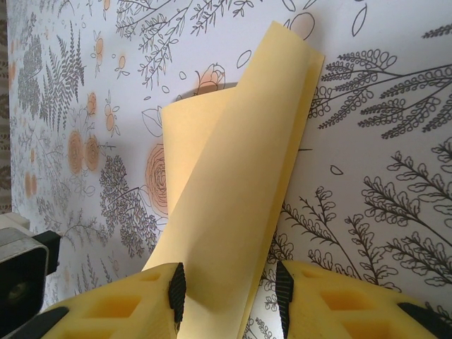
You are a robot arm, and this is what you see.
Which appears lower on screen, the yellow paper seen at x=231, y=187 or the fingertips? the fingertips
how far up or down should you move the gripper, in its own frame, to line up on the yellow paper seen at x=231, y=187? up by 1.0 inches
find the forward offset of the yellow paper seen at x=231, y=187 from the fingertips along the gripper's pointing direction 0.6 inches
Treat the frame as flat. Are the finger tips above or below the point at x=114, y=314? above
